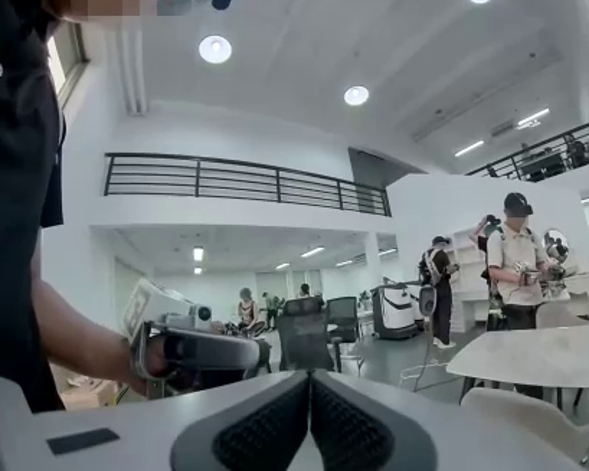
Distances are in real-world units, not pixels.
The distance of point <356, 365> from point <294, 311> is about 1.43 meters.
The real-world distance between point <146, 121> and point <212, 144> is approximately 1.41 meters.
Between point <356, 365> and point <412, 316>, the object deeper in the scene is point <412, 316>.
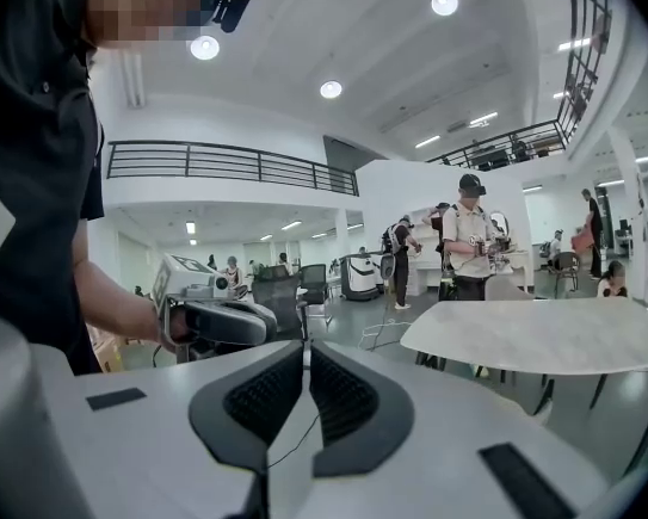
The distance of point <365, 187> from point <223, 154> is about 3.73 meters.
The real-world distance between point <226, 106> and point <166, 203> is approximately 2.68 meters.
Between point <185, 161> and point <365, 187>, the object deeper in the scene is point <365, 187>.
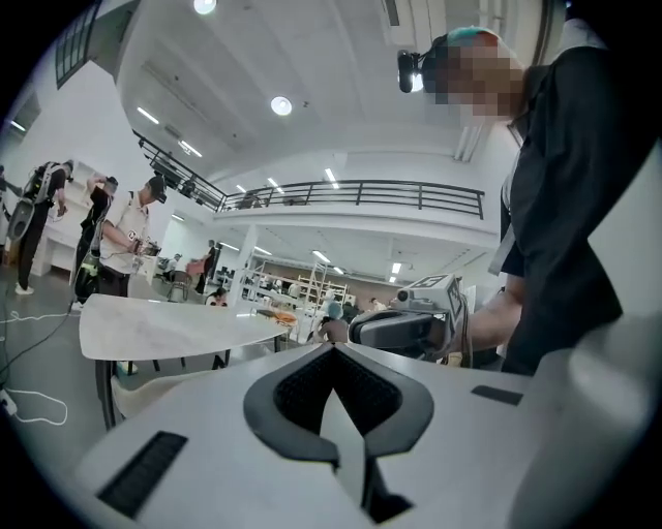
The distance of point <362, 391> from point <276, 374> is about 0.05 meters.
The real-world distance between point <343, 195> and point <377, 222> is approximately 1.09 meters.
Between point <345, 219> and point <362, 391>, the object deeper in the scene is point <345, 219>.
